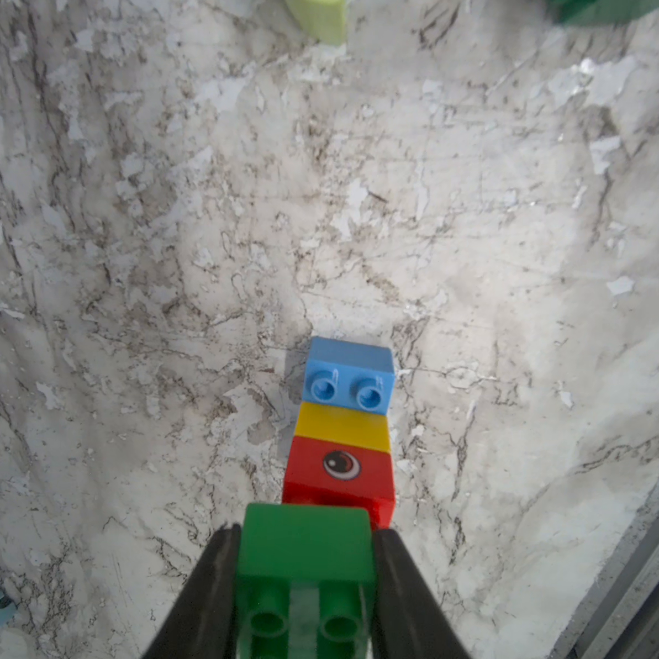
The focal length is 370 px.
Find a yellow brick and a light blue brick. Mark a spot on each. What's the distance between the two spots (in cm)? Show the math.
Yellow brick: at (327, 422), depth ≈ 12.3 cm
Light blue brick: at (349, 377), depth ≈ 13.0 cm
Gap across the image ≈ 1.6 cm
Depth gap = 13.0 − 12.3 = 0.7 cm
Straight-line distance = √(gap across the image² + depth gap²) = √(1.6² + 0.7²) = 1.7 cm
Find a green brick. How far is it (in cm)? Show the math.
Location: (305, 558)
Edge pixels: (236, 581), (375, 581)
Size in pixels = 375 − 236 = 139 px
Real size ≈ 2.5 cm
Depth = focal length × real size ÷ size in pixels = 370 × 2.5 ÷ 139 = 6.7 cm
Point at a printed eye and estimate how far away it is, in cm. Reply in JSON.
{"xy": [342, 464], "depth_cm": 10.7}
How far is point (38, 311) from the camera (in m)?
0.164
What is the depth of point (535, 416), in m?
0.151
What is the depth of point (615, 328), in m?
0.133
